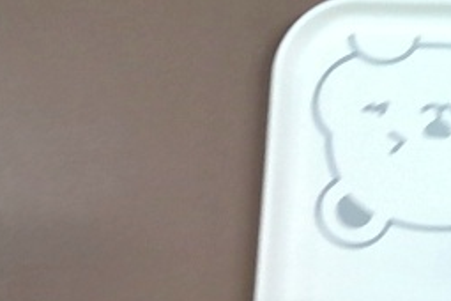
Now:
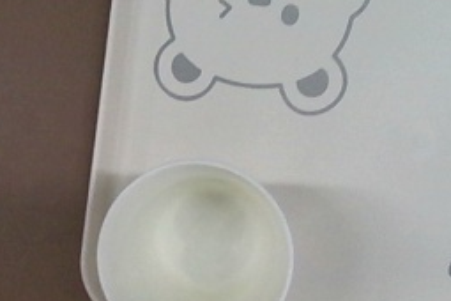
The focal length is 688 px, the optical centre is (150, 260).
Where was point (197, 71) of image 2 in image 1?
[367, 214]
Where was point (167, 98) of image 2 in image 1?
[333, 245]
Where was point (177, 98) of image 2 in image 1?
[346, 245]
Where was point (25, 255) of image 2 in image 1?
out of view
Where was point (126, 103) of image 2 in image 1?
[285, 254]
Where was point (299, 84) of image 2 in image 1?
out of view
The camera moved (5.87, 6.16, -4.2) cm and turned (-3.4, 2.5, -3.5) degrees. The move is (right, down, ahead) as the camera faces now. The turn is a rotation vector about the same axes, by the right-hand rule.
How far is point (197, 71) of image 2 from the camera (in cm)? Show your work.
Same point in image 1: (367, 214)
Lens distortion: small
Corrected for the turn = (367, 214) rotated by (3.4, -2.5, 3.5) degrees = (339, 186)
Parallax in x = 339 − 197 = 142 px
Pixels from centre = 339 − 150 = 189 px
Depth = (focal length × move right − pixels from centre × move ahead) / parallax = (688 × 5.87 − 189 × (-4.2)) / 142 = (4038.56 − (-793.8)) / 142 = 4832.36 / 142 = 34.0 cm
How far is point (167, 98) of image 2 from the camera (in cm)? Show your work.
Same point in image 1: (333, 245)
Lens distortion: small
Corrected for the turn = (333, 245) rotated by (3.4, -2.5, 3.5) degrees = (303, 215)
Parallax in x = 303 − 167 = 136 px
Pixels from centre = 303 − 150 = 153 px
Depth = (focal length × move right − pixels from centre × move ahead) / parallax = (688 × 5.87 − 153 × (-4.2)) / 136 = (4038.56 − (-642.6)) / 136 = 4681.16 / 136 = 34.4 cm
